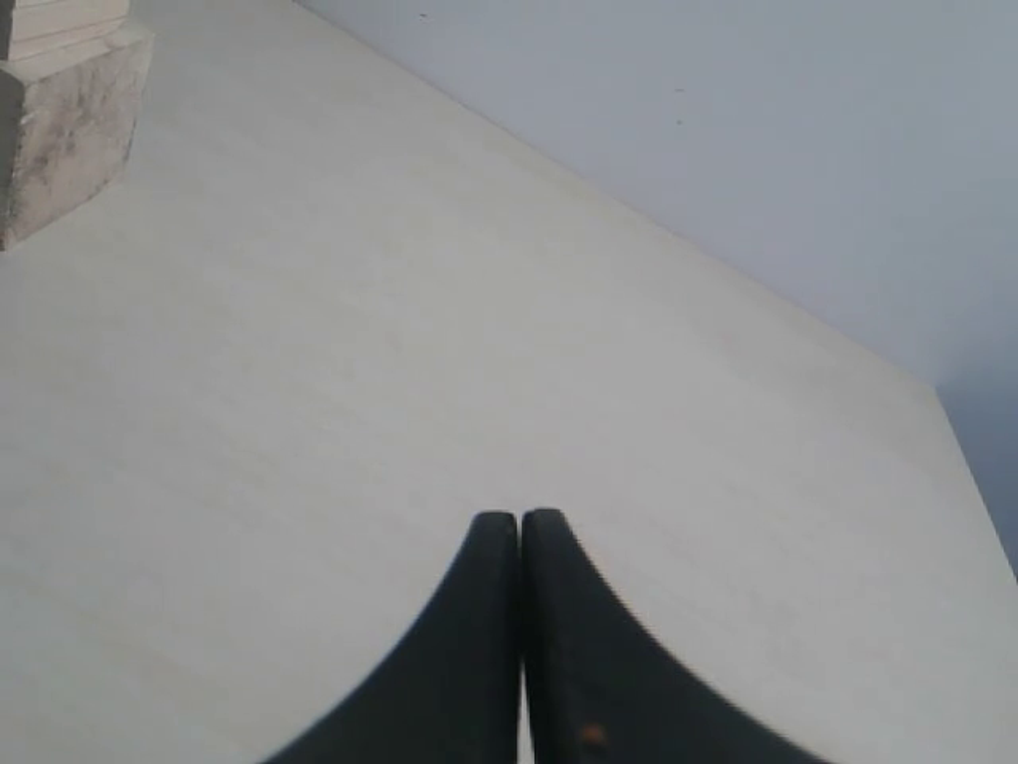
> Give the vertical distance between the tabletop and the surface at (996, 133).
Approx. 0.193 m
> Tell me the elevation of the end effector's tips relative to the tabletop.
Approx. 0.162 m
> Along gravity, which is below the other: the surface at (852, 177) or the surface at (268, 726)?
The surface at (268, 726)
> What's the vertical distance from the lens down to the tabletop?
Approx. 0.253 m
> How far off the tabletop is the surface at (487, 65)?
Approx. 0.040 m
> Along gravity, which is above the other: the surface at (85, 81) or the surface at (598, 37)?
The surface at (598, 37)
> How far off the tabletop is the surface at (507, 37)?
Approx. 0.065 m
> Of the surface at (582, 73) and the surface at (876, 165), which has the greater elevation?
The surface at (876, 165)
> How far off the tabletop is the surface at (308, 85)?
Approx. 0.000 m
